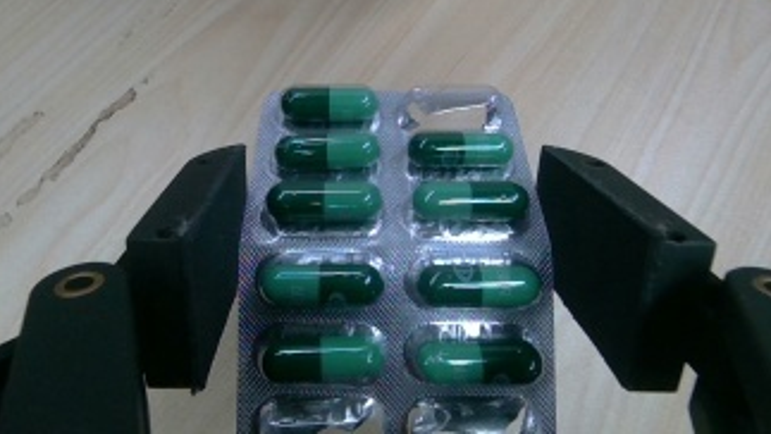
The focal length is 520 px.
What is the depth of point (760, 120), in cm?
20.5
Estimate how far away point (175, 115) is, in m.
0.207
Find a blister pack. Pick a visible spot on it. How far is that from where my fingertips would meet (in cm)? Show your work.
Where the fingertips would meet: pixel (390, 182), depth ≈ 11.4 cm
Blister pack: pixel (397, 287), depth ≈ 8.3 cm
Forward = object depth − fingertip depth = 8.3 − 11.4 = -3.1 cm
Right of the fingertips ≈ -0.1 cm
Down from the fingertips ≈ 1.5 cm
Distance = √(forward² + right² + down²) = √((-3.1)² + (-0.1)² + 1.5²) = 3.4 cm
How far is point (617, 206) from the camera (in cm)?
7.5
